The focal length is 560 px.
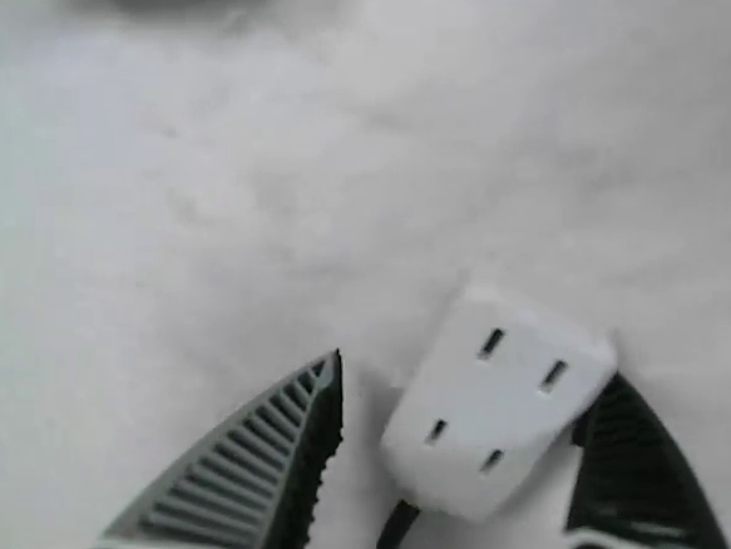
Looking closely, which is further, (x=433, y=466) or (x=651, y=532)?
(x=433, y=466)

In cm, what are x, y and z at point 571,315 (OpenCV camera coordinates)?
(4.1, 0.8, 11.3)

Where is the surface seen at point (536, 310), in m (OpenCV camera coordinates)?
(0.029, 0.006, 0.097)

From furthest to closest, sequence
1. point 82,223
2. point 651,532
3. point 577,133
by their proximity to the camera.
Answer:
point 82,223, point 577,133, point 651,532

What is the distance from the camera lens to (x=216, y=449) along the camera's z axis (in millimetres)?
94

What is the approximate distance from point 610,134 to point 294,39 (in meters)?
0.062

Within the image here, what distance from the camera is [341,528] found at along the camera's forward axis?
15.2 cm

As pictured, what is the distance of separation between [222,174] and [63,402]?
90 mm

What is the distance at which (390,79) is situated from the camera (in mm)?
107

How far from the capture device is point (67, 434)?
169mm

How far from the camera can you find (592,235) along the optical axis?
10.7 cm

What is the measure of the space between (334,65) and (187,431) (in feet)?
0.340

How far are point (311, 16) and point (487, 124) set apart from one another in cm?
3.9

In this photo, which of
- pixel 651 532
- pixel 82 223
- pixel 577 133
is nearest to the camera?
pixel 651 532

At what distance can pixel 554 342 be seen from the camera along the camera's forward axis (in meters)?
0.095

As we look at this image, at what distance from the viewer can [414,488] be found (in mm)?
117

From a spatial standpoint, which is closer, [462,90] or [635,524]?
[635,524]

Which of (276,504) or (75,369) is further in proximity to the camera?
(75,369)

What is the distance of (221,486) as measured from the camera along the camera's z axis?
0.088 m

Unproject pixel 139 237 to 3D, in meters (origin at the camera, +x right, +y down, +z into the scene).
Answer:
(-0.054, -0.009, 0.137)

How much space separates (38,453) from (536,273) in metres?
0.158

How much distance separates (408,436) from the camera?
0.368ft

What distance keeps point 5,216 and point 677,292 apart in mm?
157
